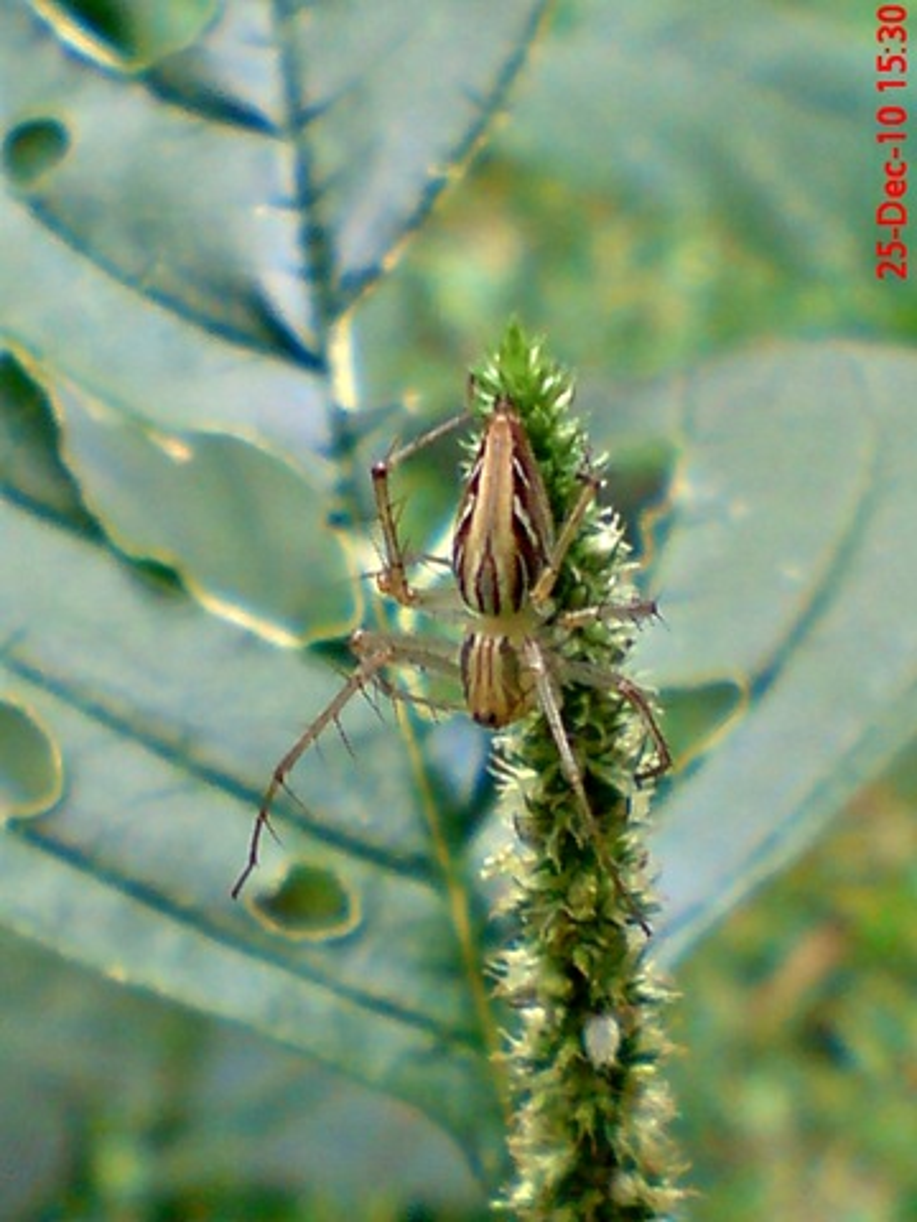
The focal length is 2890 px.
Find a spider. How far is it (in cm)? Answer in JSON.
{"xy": [492, 609], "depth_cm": 8.4}
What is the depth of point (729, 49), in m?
0.111
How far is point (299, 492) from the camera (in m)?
0.087
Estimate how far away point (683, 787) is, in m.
0.083
